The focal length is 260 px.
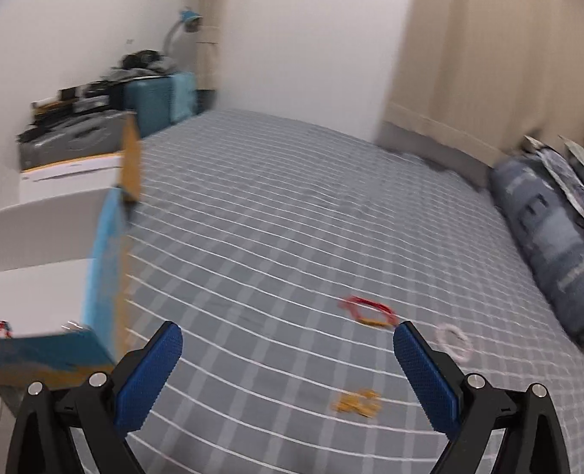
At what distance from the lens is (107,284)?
0.701ft

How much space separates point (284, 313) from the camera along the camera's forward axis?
0.346 metres

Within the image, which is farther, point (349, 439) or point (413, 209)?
point (413, 209)

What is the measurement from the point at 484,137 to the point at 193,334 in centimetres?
117.4

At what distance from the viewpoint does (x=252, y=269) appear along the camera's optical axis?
40.9 cm

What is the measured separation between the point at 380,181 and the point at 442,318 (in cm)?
59.9

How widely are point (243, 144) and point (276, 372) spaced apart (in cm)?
84.7

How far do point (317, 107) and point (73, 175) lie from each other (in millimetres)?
1026

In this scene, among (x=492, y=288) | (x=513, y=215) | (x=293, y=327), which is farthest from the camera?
(x=513, y=215)

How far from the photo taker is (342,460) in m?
0.190

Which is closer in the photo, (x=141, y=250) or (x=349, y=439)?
(x=349, y=439)

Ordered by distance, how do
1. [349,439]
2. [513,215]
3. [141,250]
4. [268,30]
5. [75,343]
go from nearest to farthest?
[75,343] → [349,439] → [141,250] → [513,215] → [268,30]

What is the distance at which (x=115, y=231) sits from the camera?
27.6cm

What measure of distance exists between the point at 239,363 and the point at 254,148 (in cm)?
79.7

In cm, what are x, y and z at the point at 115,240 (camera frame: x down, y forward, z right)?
(0.1, 27.2, -21.8)

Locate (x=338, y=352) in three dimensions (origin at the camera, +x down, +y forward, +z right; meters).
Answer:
(0.145, 0.305, 0.060)

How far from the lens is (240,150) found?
0.878 meters

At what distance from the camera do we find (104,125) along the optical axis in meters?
0.707

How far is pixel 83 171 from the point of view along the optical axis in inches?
17.52

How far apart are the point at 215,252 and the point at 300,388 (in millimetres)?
258

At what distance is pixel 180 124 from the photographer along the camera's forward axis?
1001 mm

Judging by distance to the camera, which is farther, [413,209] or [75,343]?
[413,209]

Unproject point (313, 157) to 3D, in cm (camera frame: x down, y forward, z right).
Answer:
(-29.1, 92.8, 7.9)
